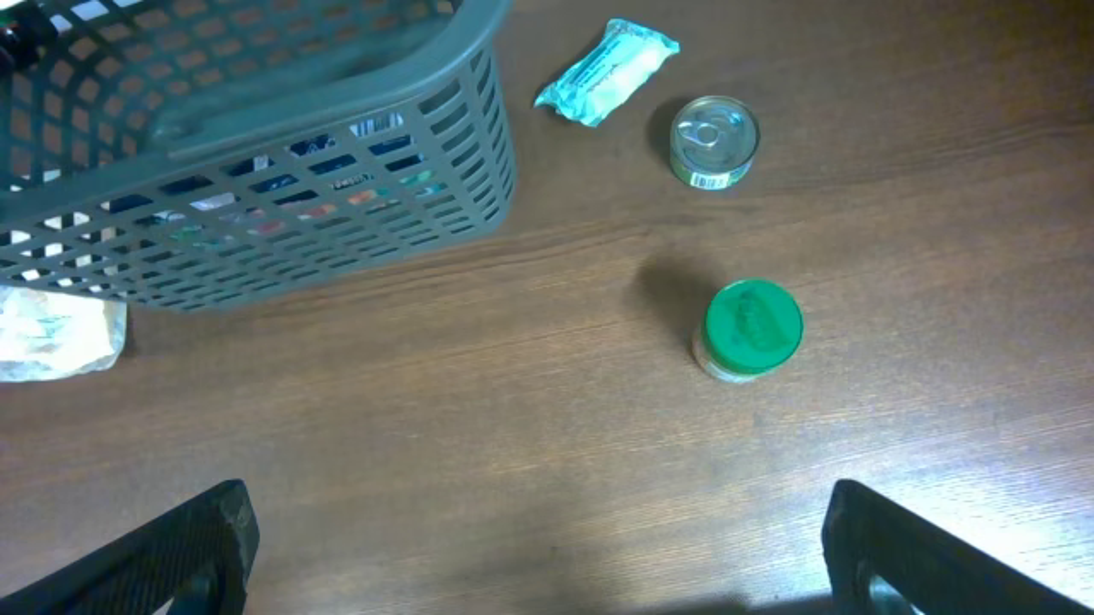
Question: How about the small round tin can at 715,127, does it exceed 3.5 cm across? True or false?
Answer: True.

